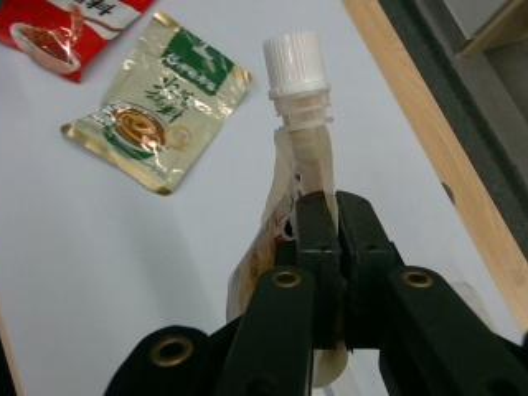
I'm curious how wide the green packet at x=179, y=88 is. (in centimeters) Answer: approximately 17 cm
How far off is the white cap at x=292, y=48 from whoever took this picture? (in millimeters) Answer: approximately 96 mm
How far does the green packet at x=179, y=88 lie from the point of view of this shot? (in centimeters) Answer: approximately 41 cm
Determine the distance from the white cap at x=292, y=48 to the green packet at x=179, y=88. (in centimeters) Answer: approximately 35 cm
